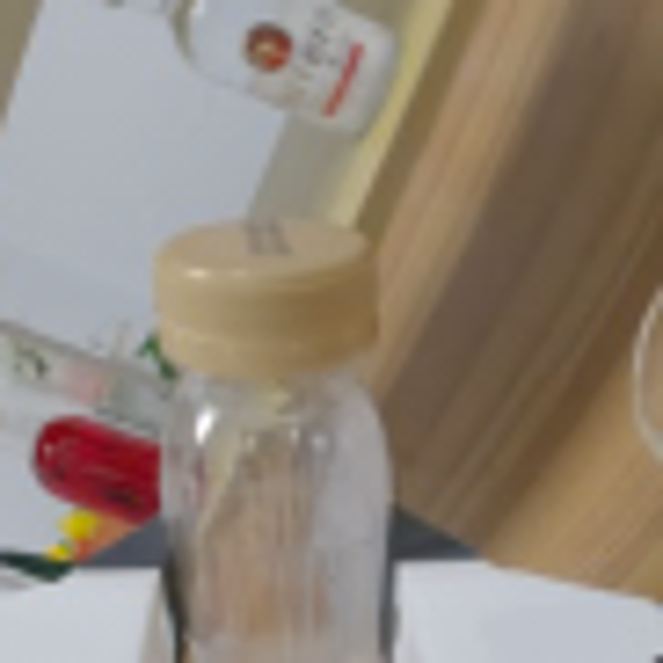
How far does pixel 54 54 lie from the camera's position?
1.73m

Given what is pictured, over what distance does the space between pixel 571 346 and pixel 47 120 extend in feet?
6.42

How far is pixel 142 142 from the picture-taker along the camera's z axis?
191.1cm

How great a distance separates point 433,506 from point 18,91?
1952mm

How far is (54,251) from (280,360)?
2188mm

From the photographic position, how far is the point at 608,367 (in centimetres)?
28.2

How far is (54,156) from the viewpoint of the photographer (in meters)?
1.89

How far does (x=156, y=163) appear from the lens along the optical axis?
195.6 cm

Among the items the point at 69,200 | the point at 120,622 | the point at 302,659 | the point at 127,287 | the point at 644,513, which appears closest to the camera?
the point at 120,622

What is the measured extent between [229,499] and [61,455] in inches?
6.67

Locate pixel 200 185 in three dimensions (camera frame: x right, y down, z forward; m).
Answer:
(-0.427, -0.471, 2.013)

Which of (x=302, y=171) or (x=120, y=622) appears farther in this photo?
(x=302, y=171)

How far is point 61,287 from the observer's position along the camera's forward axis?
1964mm

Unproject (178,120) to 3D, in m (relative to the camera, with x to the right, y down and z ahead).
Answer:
(-0.482, -0.663, 1.897)

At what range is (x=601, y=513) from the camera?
10.10 inches

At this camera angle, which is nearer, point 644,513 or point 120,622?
point 120,622

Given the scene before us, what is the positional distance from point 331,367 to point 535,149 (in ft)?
1.17

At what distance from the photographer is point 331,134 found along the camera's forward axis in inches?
9.44

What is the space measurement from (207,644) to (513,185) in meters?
0.37

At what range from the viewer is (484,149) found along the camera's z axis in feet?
1.53

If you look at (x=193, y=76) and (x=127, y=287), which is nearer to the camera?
(x=193, y=76)

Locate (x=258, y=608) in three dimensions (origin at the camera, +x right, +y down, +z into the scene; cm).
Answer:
(-1.1, 4.9, 10.3)

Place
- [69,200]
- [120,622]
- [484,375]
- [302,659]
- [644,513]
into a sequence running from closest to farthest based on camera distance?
[120,622] < [302,659] < [644,513] < [484,375] < [69,200]
